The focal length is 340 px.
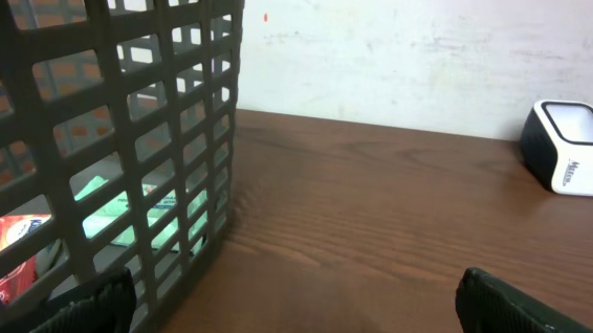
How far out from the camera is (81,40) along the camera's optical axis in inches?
4.92

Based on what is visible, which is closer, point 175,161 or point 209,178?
point 175,161

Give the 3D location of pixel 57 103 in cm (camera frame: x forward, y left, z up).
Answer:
(12.2, 8.7, 2.3)

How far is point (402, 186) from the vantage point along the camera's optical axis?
441mm

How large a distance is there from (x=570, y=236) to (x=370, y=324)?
0.865ft

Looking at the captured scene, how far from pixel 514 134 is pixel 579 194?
15.8 centimetres

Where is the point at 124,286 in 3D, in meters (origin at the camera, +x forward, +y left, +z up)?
(0.091, 0.047, -0.032)

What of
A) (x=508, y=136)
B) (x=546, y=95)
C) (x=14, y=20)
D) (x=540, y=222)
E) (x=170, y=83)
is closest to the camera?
(x=14, y=20)

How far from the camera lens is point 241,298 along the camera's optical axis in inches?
11.42

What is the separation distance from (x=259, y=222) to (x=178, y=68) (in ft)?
0.731

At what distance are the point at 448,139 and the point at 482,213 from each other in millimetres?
193

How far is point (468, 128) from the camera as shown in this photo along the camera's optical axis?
0.576m

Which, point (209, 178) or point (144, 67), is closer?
point (144, 67)

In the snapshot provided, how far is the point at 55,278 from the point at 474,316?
6.18 inches

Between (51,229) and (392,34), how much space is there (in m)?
0.521

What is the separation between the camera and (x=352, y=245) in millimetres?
348

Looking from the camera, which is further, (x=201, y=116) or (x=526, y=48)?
(x=526, y=48)

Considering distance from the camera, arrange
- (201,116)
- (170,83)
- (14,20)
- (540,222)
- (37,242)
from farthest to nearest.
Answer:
(540,222)
(201,116)
(170,83)
(37,242)
(14,20)

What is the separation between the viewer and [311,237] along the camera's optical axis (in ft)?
1.171

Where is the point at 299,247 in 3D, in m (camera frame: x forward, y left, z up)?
(0.343, -0.002, -0.082)

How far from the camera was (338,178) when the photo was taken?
0.453m

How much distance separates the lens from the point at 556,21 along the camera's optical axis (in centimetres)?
47.8

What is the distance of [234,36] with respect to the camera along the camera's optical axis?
0.236 meters
